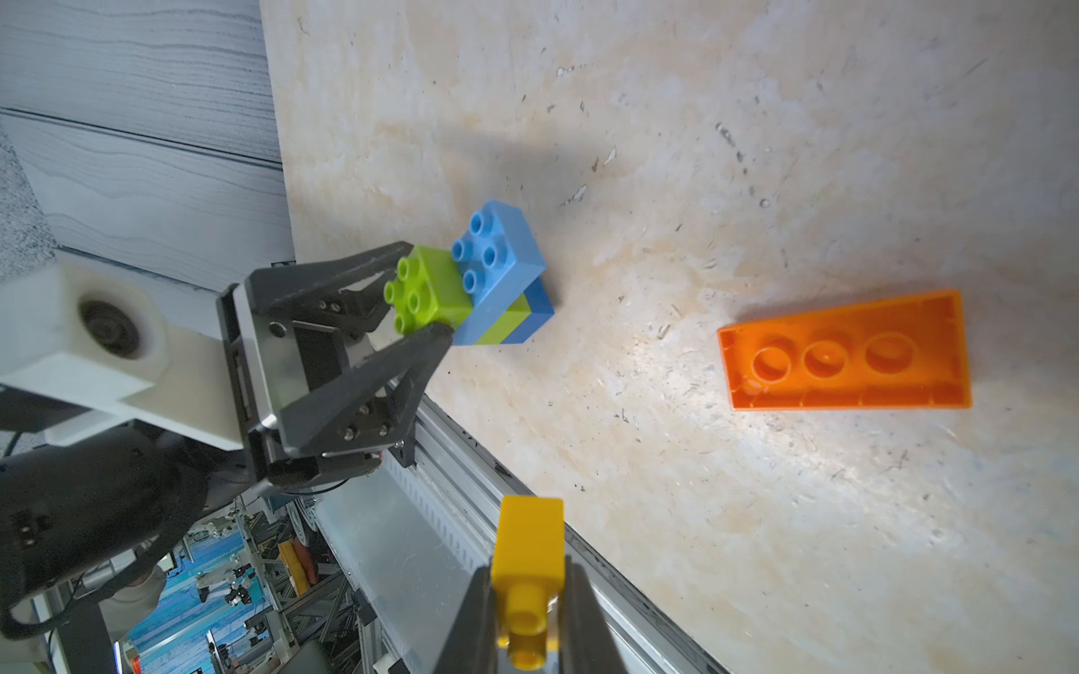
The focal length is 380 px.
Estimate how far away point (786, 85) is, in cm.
12.6
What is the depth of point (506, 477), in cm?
31.1
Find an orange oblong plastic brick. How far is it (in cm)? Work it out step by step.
Position in the image: (874, 354)
Opposite edges: (838, 307), (849, 408)
Apparent span = sqrt((849 - 838)^2 + (408 - 307)^2) = 102 px
True span: about 3.1 cm
Distance = focal length * true span / apparent span = 380 * 3.1 / 102 = 11.5 cm
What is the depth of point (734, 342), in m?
0.15
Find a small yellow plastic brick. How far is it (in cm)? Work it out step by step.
Position in the image: (530, 543)
Opposite edges: (492, 581), (564, 583)
Apparent span = sqrt((564 - 492)^2 + (583 - 581)^2) = 72 px
True span: about 1.5 cm
Distance = focal length * true span / apparent span = 380 * 1.5 / 72 = 7.9 cm
